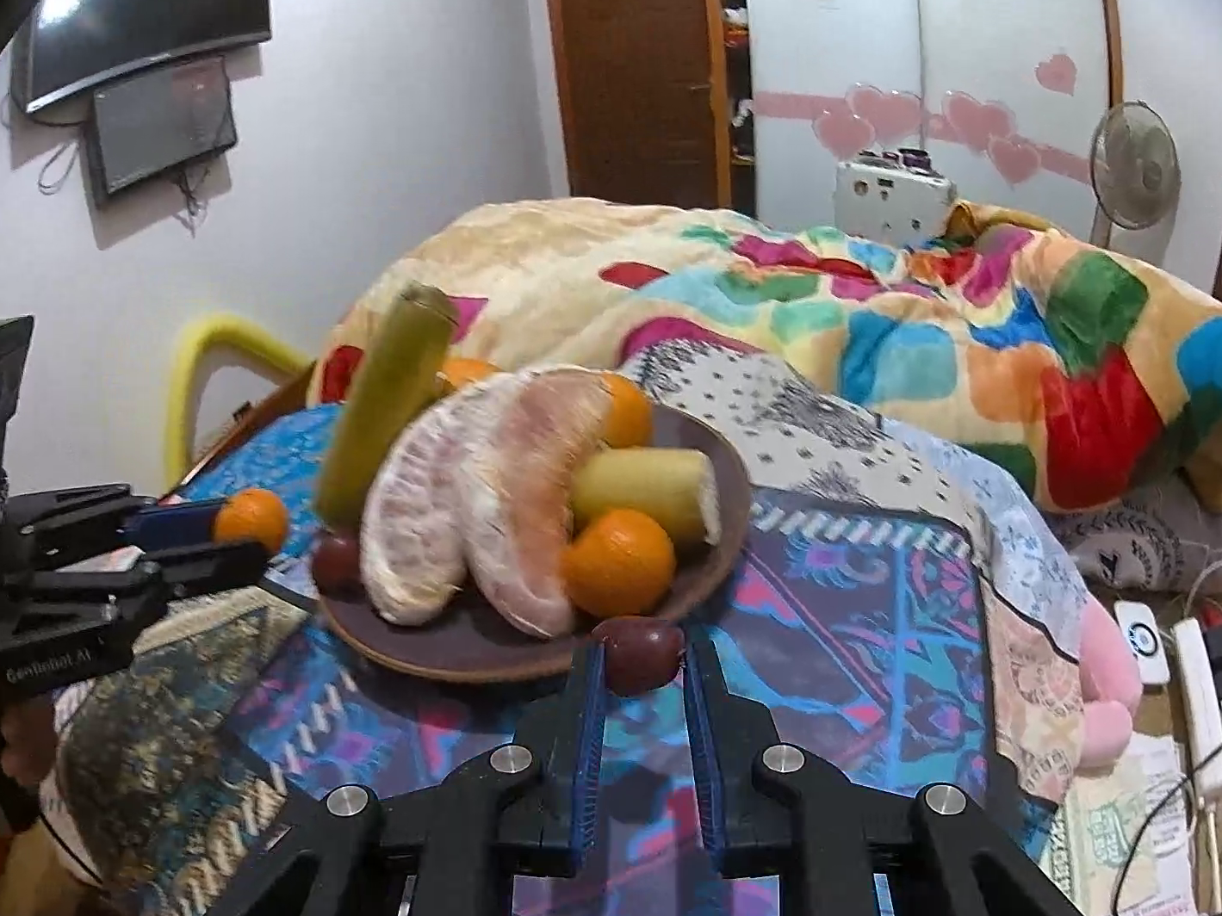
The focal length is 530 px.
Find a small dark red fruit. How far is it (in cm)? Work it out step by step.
Location: (642, 648)
Edges: (632, 616), (653, 688)
Span in the image = √((653 − 632)² + (688 − 616)²) = 75 px
Actual span ≈ 1.7 cm
Depth = focal length × actual span ÷ span in the image = 530 × 1.7 ÷ 75 = 12.0 cm
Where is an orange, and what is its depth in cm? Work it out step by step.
Location: (622, 562)
Edges: (580, 609), (660, 526)
Span in the image = √((660 − 580)² + (609 − 526)²) = 115 px
Actual span ≈ 3.7 cm
Depth = focal length × actual span ÷ span in the image = 530 × 3.7 ÷ 115 = 17.1 cm
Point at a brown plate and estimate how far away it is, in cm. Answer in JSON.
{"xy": [469, 644], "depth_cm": 17.7}
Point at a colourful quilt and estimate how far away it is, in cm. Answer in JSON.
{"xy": [1067, 361], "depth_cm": 41.8}
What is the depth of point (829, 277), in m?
0.613
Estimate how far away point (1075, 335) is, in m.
0.417
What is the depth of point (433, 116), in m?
1.460
